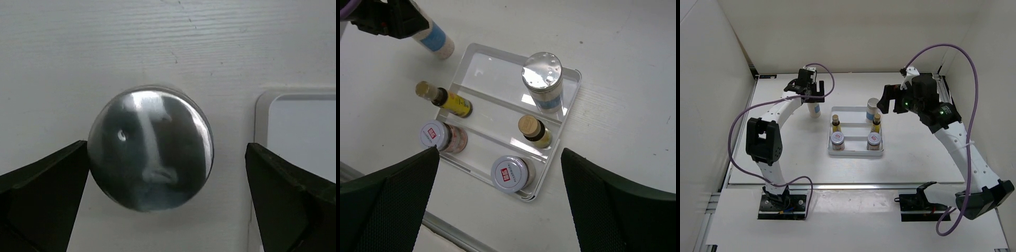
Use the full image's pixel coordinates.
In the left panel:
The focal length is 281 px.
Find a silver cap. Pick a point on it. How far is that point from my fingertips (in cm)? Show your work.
Where the fingertips would meet: at (166, 148), depth: about 14.9 cm
Silver cap: at (150, 148), depth: about 12.3 cm
Forward = object depth - fingertip depth = 12.3 - 14.9 = -2.6 cm
Right of the fingertips: about -0.6 cm
Down from the fingertips: about -0.3 cm
Total distance = sqrt(forward^2 + right^2 + down^2) = sqrt((-2.6)^2 + (-0.6)^2 + (-0.3)^2) = 2.7 cm
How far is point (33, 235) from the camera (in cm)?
9.4
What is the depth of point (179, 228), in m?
0.286
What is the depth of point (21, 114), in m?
0.267
